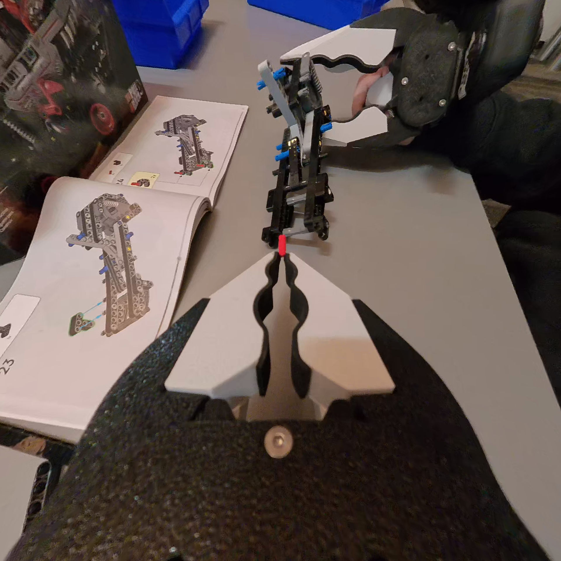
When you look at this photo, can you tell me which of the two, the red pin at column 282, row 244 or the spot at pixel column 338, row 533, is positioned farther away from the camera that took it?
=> red pin at column 282, row 244
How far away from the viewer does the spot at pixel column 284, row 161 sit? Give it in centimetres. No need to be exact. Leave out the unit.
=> 22
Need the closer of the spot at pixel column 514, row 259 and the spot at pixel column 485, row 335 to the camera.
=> spot at pixel column 485, row 335
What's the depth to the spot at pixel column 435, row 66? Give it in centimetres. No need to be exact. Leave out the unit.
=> 21
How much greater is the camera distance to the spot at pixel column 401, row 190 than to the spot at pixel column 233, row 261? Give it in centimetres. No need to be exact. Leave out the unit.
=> 6
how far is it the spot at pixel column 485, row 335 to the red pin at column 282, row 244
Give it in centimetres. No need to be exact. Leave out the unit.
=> 18
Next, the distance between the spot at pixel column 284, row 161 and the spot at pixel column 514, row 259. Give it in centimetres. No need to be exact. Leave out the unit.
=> 25
